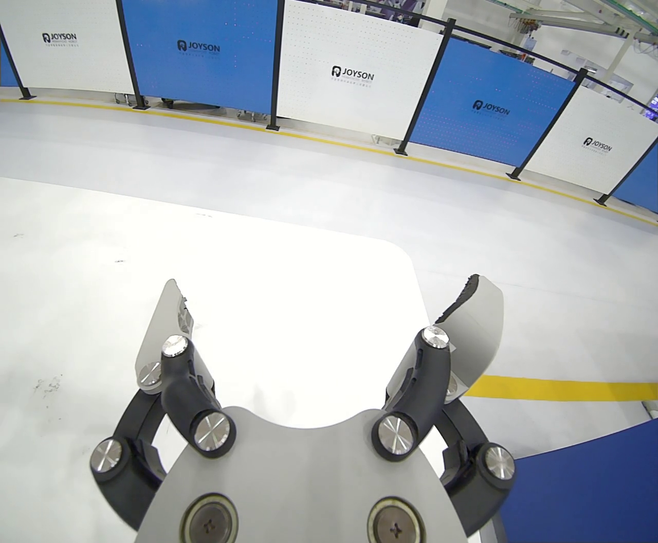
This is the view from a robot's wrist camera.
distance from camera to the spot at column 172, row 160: 1.81 metres
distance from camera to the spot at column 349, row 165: 2.21 metres
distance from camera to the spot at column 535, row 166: 2.69 metres
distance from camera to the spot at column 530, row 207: 2.35 metres
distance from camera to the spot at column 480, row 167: 2.81 metres
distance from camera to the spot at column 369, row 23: 1.88 metres
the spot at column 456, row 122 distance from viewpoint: 2.39 metres
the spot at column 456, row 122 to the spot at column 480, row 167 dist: 0.74 metres
